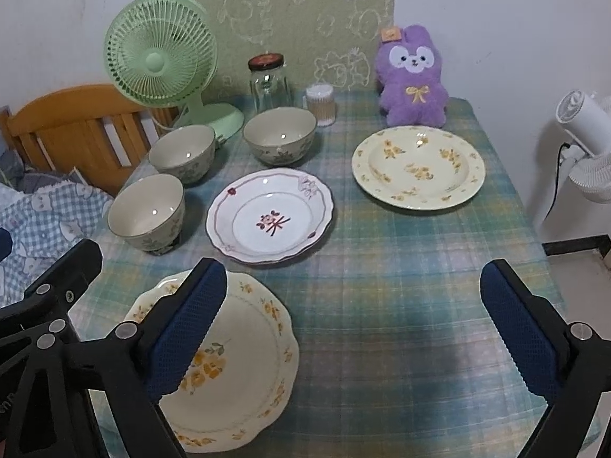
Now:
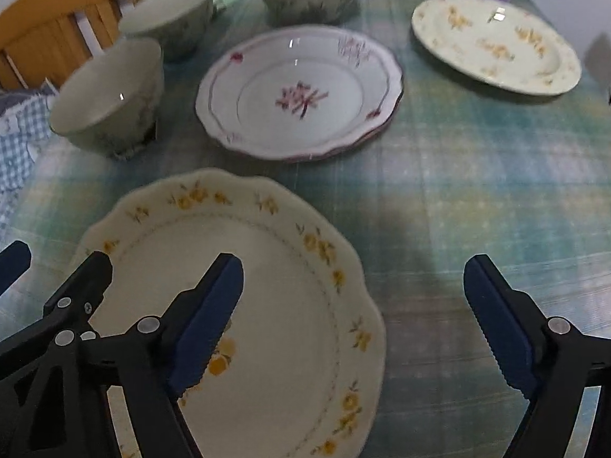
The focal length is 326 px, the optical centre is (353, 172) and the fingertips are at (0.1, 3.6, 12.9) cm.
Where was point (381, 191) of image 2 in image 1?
[316, 282]
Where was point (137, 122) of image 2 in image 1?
[170, 234]
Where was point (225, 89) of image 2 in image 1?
[225, 214]
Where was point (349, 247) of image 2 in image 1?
[286, 312]
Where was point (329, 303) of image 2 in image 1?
[275, 340]
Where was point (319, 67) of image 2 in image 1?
[285, 199]
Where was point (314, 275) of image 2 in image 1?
[269, 324]
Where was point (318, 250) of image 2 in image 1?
[271, 313]
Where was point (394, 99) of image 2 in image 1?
[324, 224]
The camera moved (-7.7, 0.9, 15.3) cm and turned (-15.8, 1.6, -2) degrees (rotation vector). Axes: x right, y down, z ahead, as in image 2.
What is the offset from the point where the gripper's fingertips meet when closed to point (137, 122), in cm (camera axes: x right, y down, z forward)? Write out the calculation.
In image 1: (170, 234)
Lens distortion: large, but it has little effect on this depth
Corrected for the turn = (170, 234) rotated by (15.8, -1.6, 2) degrees = (159, 137)
Parallax in x = 159 - 137 = 22 px
Pixels from centre = 159 - 353 = -194 px
Depth = (focal length * move right - pixels from centre * move ahead) / parallax = (326 * (-7.7) - (-194) * 15.3) / 22 = (-2510.2 - (-2968.2)) / 22 = 458 / 22 = 20.8 cm
Right of the camera: about -16.5 cm
Down from the camera: about -3.8 cm
Offset = (right, down, depth) - fingertips = (-16.5, -3.8, 20.8) - (0.1, 3.6, 12.9) = (-16.6, -7.4, 7.9) cm
Between the fingers? no
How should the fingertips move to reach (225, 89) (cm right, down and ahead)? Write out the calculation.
In image 1: (225, 214)
Lens distortion: too large to triangulate
Estimated depth: about 27.1 cm
Right of the camera: about -11.5 cm
Down from the camera: about -7.5 cm
Offset = (right, down, depth) - fingertips = (-11.5, -7.5, 27.1) - (0.1, 3.6, 12.9) = (-11.6, -11.1, 14.2) cm
Between the fingers? no
